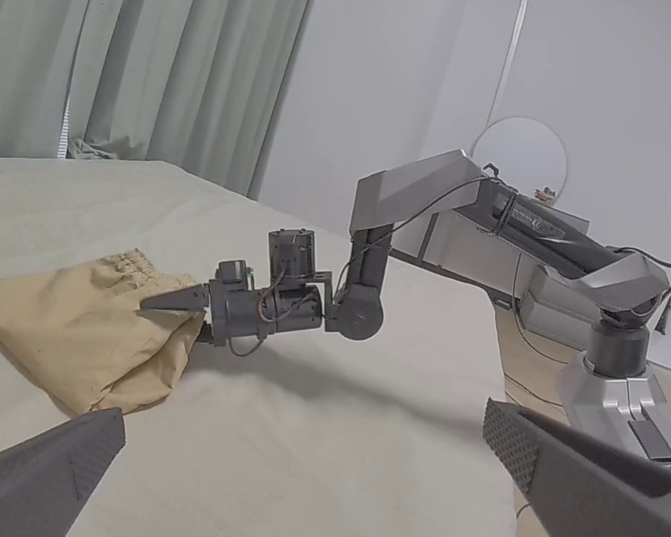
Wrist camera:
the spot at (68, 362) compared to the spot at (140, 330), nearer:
The spot at (68, 362)
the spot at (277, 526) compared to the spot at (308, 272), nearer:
The spot at (277, 526)
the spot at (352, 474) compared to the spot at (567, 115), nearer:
The spot at (352, 474)
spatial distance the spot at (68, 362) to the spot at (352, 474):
31.4 cm
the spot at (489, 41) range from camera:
238.0 cm
